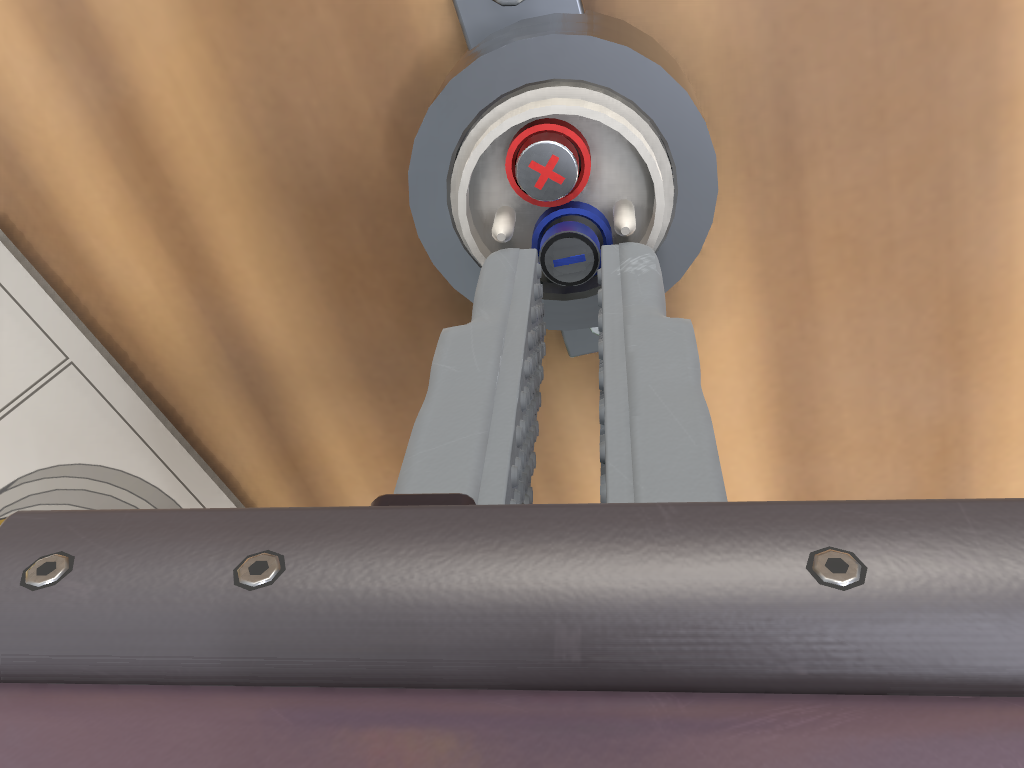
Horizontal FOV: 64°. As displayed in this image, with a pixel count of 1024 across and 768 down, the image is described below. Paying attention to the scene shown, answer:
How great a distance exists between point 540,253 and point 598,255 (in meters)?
0.011

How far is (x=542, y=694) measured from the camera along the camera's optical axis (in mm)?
62

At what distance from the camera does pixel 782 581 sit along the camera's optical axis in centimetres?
6.8

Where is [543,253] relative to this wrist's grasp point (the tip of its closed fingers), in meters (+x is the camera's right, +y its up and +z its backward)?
(-0.006, 0.006, 0.006)

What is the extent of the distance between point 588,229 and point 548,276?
0.038 feet

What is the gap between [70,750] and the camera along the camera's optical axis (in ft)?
0.198

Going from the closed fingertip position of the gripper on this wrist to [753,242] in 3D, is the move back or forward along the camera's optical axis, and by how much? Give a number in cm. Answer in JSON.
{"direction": "forward", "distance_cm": 2.4}

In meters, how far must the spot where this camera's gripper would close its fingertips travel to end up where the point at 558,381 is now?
0.053

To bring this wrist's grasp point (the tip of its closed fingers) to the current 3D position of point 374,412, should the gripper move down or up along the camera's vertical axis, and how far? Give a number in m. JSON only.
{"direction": "down", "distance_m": 0.026}

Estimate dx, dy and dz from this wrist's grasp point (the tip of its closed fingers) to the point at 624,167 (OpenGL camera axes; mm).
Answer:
(9, 22, 8)

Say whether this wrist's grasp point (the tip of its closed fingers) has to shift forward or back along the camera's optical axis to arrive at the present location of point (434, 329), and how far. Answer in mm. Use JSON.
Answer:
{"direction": "forward", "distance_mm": 44}

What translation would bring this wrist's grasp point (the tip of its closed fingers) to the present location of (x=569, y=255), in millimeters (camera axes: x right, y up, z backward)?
(-1, 6, 7)

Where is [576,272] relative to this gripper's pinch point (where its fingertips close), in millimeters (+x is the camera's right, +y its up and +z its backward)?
(1, 3, 5)

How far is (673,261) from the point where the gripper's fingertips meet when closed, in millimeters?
22

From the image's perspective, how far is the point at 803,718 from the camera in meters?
0.058

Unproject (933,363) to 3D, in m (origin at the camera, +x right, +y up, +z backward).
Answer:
(0.103, 0.005, -0.201)

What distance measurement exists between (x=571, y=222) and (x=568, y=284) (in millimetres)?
12

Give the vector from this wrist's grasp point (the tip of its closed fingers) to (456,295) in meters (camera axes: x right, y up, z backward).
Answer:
(-0.025, 0.003, -0.038)

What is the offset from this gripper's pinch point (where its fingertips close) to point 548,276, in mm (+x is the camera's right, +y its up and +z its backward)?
(-5, 2, 4)

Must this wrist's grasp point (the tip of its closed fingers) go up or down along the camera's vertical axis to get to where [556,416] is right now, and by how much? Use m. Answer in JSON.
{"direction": "down", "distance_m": 0.027}
